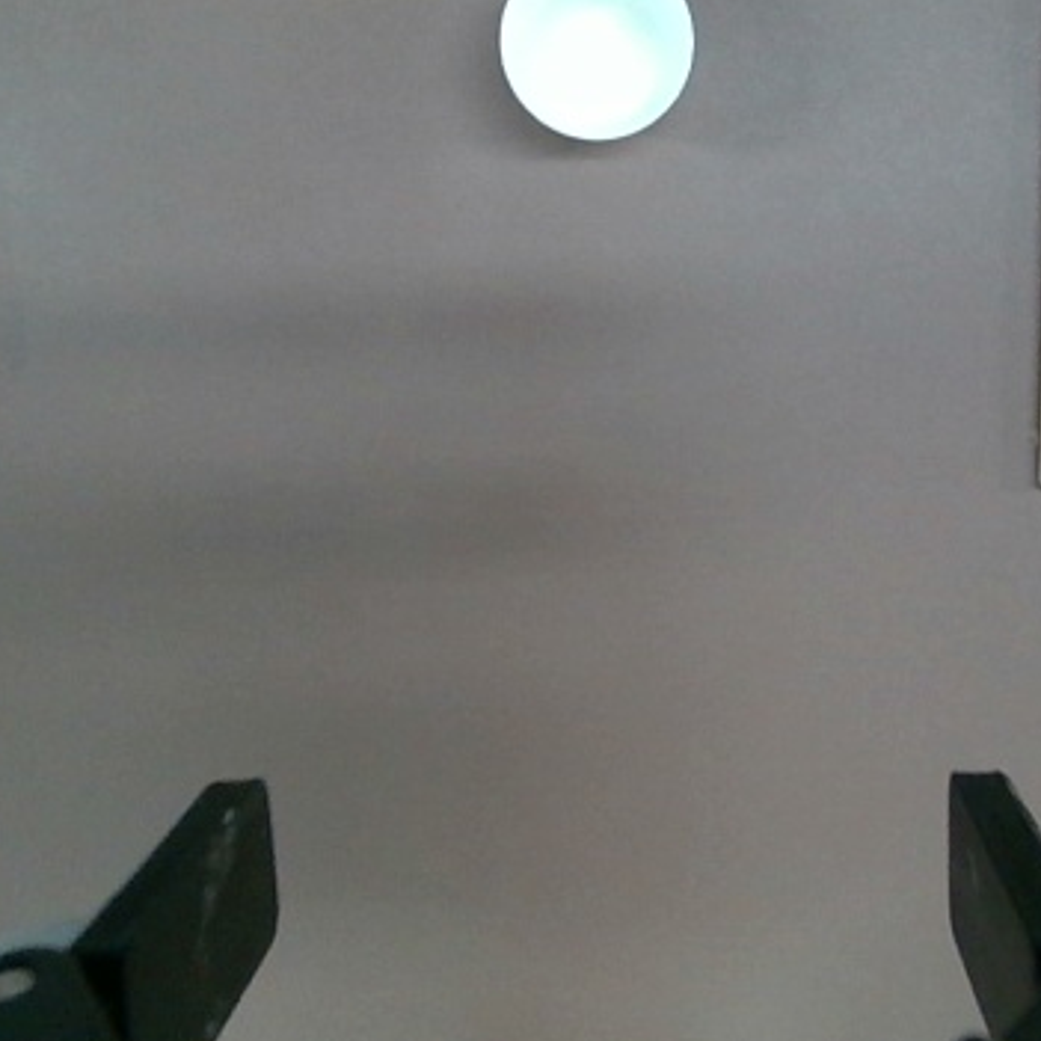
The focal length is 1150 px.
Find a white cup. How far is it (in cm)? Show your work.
Pixel: (597, 19)
Edge pixels: (502, 41), (692, 41)
Apparent size = 692 - 502 = 190 px
Actual size: about 7.7 cm
Distance from the camera = focal length * actual size / apparent size = 1150 * 7.7 / 190 = 46.6 cm
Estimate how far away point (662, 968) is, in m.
0.602
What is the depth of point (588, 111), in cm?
50.2
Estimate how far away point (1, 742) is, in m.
0.585
